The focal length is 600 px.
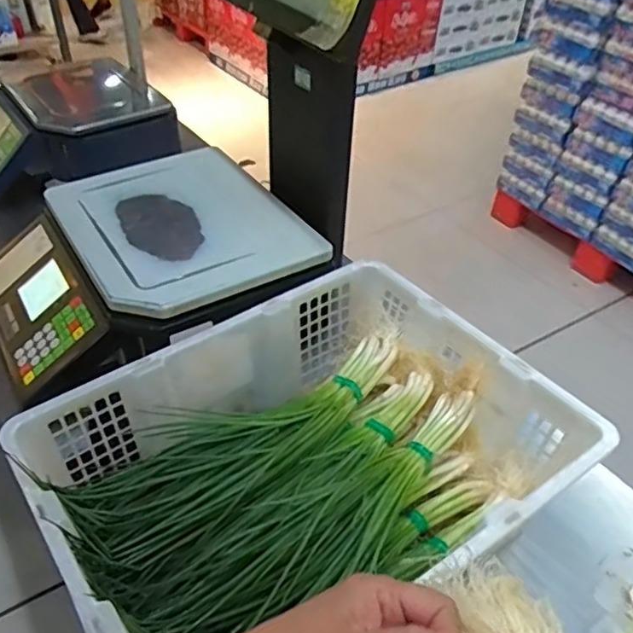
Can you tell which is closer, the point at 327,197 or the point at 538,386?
the point at 538,386

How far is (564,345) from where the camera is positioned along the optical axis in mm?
2224

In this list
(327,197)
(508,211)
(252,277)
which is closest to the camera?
(252,277)

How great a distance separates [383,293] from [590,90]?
176.4 cm

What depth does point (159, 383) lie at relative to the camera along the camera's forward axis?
61.1cm

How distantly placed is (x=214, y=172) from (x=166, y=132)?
25.9 cm

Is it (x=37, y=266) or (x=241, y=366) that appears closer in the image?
(x=241, y=366)

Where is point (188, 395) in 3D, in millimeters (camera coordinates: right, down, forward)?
(-143, 88, 650)

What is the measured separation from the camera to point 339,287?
74.2cm

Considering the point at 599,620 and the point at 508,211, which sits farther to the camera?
the point at 508,211

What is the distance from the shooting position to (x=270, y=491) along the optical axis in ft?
1.849

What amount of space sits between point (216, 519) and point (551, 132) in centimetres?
220.4

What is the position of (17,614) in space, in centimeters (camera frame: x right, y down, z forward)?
(-69.1, 68.9, 128.5)

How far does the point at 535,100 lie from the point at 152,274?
79.83 inches

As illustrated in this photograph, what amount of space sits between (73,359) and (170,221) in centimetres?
23.3

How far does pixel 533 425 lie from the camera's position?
62.9 centimetres

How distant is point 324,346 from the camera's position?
0.774 metres

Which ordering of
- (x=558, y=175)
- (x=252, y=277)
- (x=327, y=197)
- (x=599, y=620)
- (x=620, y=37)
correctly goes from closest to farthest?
(x=599, y=620) → (x=252, y=277) → (x=327, y=197) → (x=620, y=37) → (x=558, y=175)

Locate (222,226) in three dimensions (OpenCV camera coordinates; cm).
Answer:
(-12.7, -11.9, 80.5)

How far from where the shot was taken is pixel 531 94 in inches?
93.04

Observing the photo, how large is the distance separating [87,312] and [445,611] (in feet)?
1.905

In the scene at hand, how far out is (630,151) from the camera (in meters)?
2.116

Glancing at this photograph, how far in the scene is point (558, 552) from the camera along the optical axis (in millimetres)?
652
